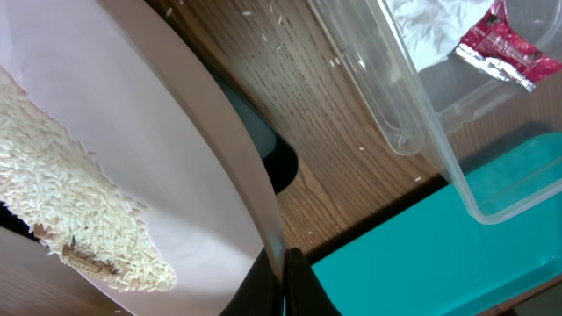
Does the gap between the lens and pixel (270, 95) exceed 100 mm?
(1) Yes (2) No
1
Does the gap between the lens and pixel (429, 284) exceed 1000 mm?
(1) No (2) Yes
1
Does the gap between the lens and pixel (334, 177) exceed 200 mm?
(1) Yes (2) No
1
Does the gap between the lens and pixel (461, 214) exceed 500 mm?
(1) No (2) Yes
1
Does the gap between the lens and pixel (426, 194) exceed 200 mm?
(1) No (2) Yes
2
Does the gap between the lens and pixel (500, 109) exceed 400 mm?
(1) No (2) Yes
1
